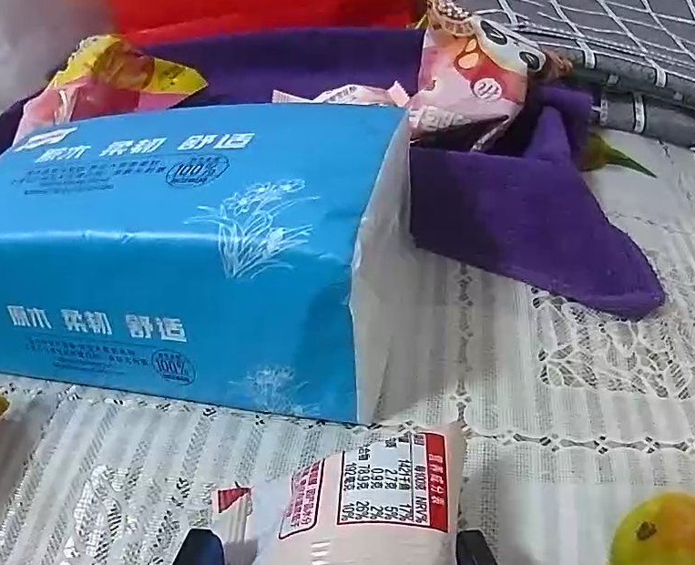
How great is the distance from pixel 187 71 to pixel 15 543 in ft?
0.99

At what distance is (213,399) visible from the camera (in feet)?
0.50

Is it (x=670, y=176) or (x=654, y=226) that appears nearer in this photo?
(x=654, y=226)

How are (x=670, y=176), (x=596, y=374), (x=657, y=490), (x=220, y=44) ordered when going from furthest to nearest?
(x=220, y=44) > (x=670, y=176) > (x=596, y=374) > (x=657, y=490)

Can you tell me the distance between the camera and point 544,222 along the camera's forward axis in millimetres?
185

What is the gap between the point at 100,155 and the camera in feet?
0.52

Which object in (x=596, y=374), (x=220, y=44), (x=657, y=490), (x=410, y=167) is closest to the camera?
(x=657, y=490)

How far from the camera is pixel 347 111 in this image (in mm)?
170

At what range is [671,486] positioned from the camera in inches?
4.88

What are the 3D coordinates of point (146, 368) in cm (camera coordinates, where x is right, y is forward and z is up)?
(-5.7, 15.1, -2.3)

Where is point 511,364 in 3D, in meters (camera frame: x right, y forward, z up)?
(0.049, 0.162, -0.024)

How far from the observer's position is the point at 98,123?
18.6 centimetres

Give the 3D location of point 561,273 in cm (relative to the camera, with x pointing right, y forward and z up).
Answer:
(7.4, 18.5, 0.5)

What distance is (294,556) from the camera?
0.09 meters

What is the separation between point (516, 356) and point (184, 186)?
4.22 inches

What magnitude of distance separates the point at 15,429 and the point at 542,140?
0.22 metres

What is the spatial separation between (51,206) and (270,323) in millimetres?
73

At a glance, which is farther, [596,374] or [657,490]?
[596,374]

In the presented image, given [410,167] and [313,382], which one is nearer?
[313,382]

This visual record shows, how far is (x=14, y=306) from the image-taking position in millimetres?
149

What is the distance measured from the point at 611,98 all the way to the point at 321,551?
292mm

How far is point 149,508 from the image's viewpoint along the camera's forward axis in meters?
0.13

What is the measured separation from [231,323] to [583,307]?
0.388ft
